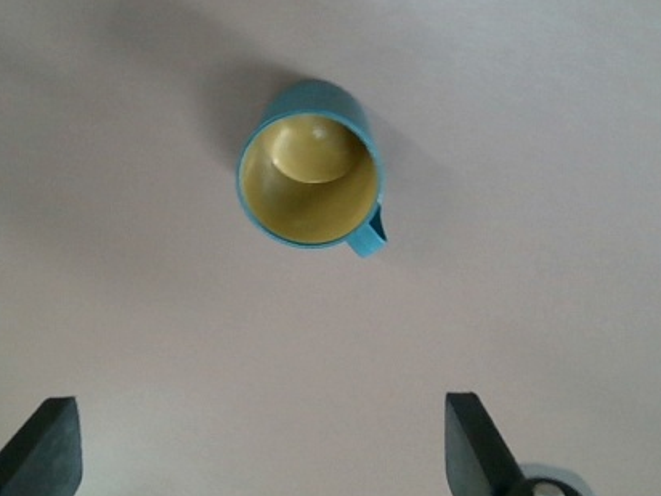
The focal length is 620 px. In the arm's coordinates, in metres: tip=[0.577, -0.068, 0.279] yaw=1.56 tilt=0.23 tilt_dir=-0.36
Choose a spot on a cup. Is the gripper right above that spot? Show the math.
Cup: at (308, 172)
Spot straight below the gripper: (315, 135)
Gap right in the picture ~ -0.005 m
Gap up in the picture ~ -0.027 m
Picture right, in the arm's axes = (cos(yaw), sin(yaw)) = (cos(1.56), sin(1.56)) = (0.011, 1.000)
Picture up, in the arm's axes = (-sin(yaw), cos(yaw)) = (-1.000, 0.011)
Move = gap right * picture right + gap up * picture up = -0.005 * (0.011, 1.000) + (-0.027) * (-1.000, 0.011) = (0.027, -0.005) m
Target = tip + move = (0.577, -0.068) + (0.027, -0.005) = (0.604, -0.073) m
Length of the move = sqrt(0.027**2 + (-0.005)**2) = 0.027 m
Lined up (within 0.02 m)? 0.027 >= 0.02, so no
